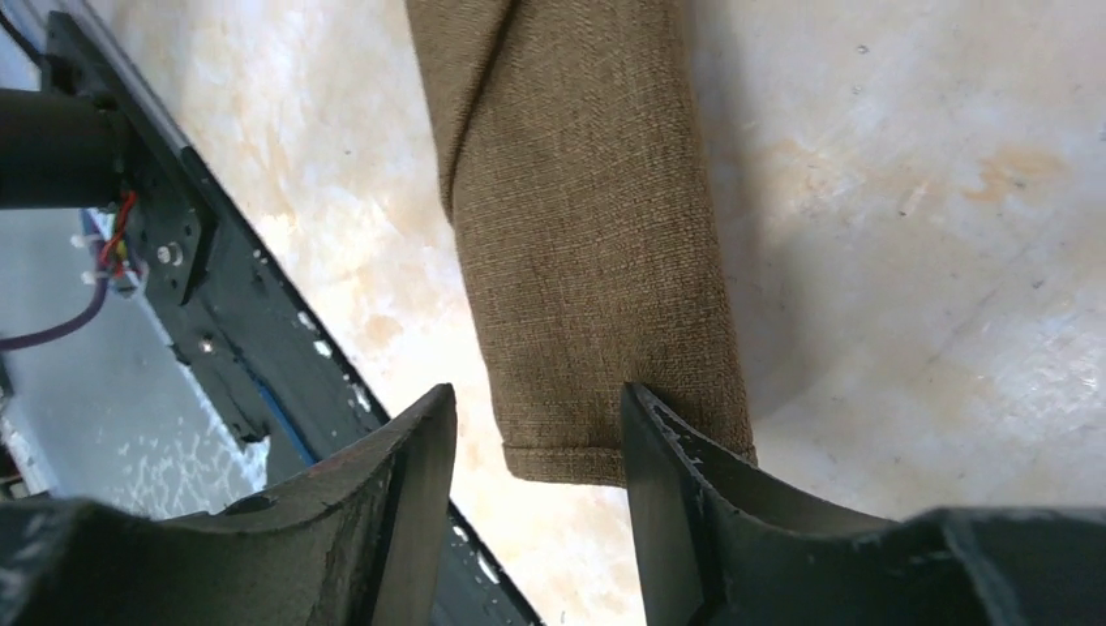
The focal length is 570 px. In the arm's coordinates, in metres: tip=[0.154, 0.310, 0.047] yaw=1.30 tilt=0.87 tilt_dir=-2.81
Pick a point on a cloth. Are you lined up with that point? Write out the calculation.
Cloth: pixel (566, 133)
Spot straight below the gripper: (569, 379)
Gap right in the image ≈ 0.000 m
Gap up in the image ≈ 0.067 m
Image right, in the arm's axes = (cos(yaw), sin(yaw)) = (cos(1.30), sin(1.30)) = (0.267, 0.964)
Image up, in the arm's axes = (-sin(yaw), cos(yaw)) = (-0.964, 0.267)
Move = gap right × image right + gap up × image up = 0.000 × (0.267, 0.964) + 0.067 × (-0.964, 0.267) = (-0.065, 0.018) m
Target = tip + move = (0.154, 0.310) + (-0.065, 0.018) = (0.089, 0.328) m
Length of the move = √((-0.065)² + 0.018²) = 0.067 m
Lined up (within 0.02 m)? 0.067 ≥ 0.02, so no
